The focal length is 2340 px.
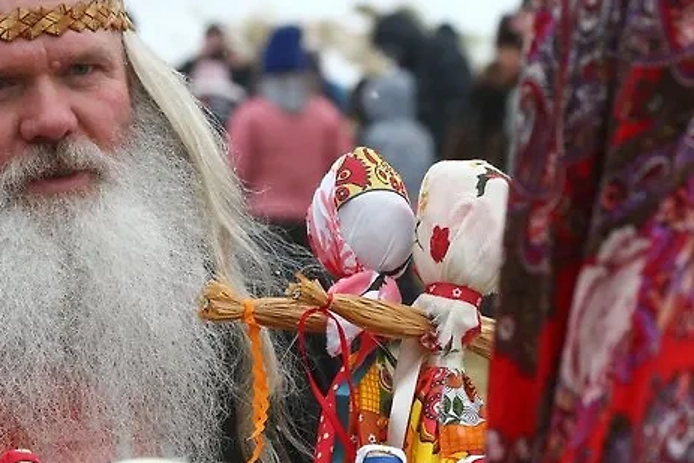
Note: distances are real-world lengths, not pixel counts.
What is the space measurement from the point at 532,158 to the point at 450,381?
126 centimetres

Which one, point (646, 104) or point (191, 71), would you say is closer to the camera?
point (646, 104)

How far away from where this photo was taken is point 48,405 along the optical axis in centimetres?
332

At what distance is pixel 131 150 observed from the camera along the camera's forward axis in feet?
11.5

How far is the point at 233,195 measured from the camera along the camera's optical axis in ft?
12.0

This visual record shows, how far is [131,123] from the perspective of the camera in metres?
3.54

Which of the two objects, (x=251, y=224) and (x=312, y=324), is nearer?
(x=312, y=324)

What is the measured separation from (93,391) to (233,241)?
350 millimetres

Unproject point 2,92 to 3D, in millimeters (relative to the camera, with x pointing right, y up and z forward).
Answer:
(-502, 203, 3405)

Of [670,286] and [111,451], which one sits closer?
[670,286]

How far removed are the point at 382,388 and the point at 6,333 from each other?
642 mm

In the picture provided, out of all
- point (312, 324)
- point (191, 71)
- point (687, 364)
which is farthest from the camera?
point (191, 71)

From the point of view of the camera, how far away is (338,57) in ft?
58.2

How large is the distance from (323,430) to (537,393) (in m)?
1.36

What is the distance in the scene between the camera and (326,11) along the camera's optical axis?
18.8 meters

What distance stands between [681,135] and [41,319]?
1.96 meters

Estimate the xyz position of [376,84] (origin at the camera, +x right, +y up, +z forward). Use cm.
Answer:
(14, 68, 1079)

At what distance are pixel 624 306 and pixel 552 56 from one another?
198 mm

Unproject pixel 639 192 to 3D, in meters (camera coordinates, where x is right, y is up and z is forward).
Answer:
(0.20, 0.03, 1.59)

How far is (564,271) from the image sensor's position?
166cm

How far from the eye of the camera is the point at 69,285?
11.3 ft

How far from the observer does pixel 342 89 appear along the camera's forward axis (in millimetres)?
14896

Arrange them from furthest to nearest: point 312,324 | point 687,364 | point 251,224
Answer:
point 251,224 > point 312,324 > point 687,364
